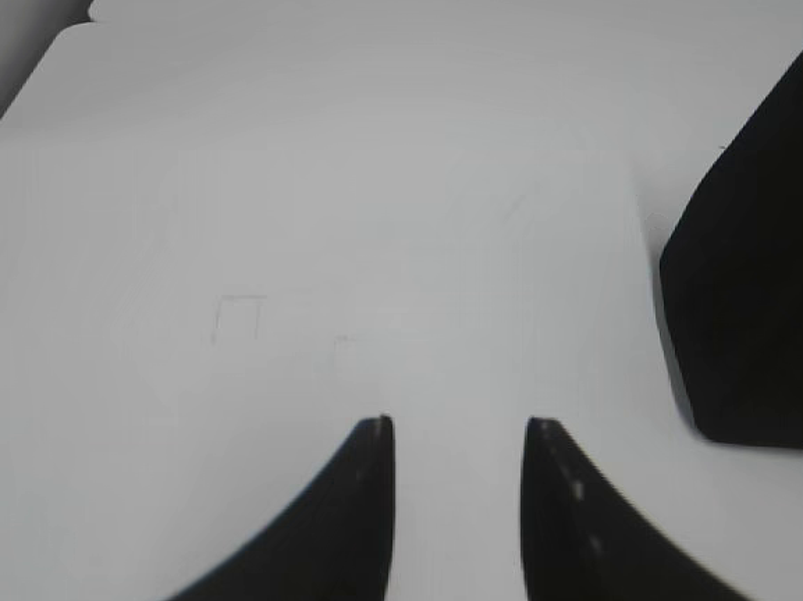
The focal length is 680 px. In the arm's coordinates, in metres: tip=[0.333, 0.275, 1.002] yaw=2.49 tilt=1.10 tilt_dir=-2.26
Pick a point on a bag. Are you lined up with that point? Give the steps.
Bag: pixel (780, 292)
Going straight down, the gripper lands: below the picture
Offset right in the picture ≈ 0.156 m
Offset up in the picture ≈ 0.154 m
Picture right, in the arm's axes = (cos(yaw), sin(yaw)) = (cos(2.49), sin(2.49)) = (-0.795, 0.606)
Picture up, in the arm's axes = (-sin(yaw), cos(yaw)) = (-0.606, -0.795)
Move = offset right × picture right + offset up × picture up = 0.156 × (-0.795, 0.606) + 0.154 × (-0.606, -0.795) = (-0.217, -0.028) m
Goal = tip + move = (0.333, 0.275) + (-0.217, -0.028) = (0.116, 0.247) m
Distance to move = √((-0.217)² + (-0.028)²) = 0.219 m
Lined up (within 0.02 m)? 0.219 ≥ 0.02, so no
